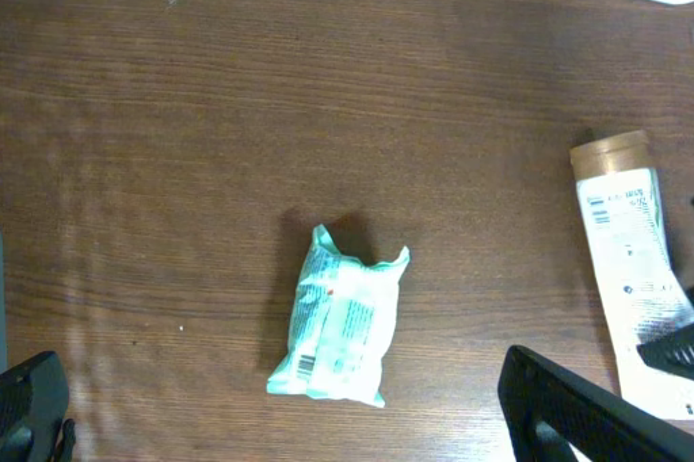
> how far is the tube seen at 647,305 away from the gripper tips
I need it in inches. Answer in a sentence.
Distance is 13.4 inches.
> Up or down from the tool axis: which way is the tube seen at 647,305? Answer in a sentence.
Move down.
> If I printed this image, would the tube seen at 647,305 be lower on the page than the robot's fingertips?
No.
